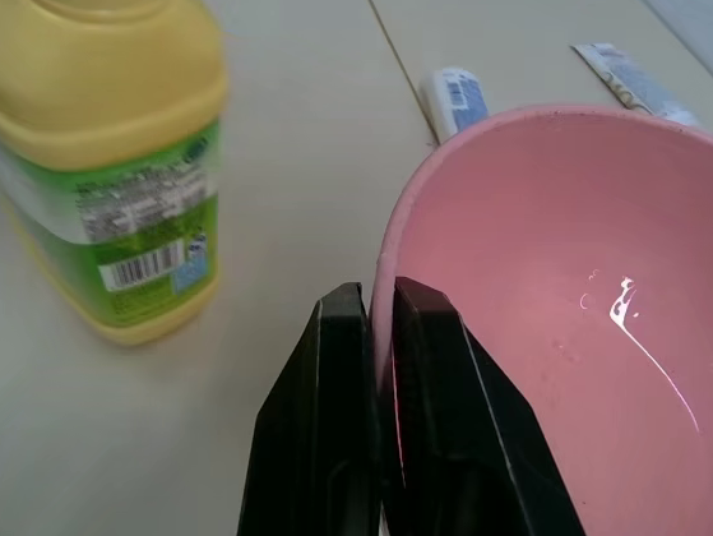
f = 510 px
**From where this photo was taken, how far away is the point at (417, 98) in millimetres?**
339 mm.

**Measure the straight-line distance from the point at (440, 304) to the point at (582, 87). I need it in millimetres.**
381 mm.

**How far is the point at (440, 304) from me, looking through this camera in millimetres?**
79 mm.

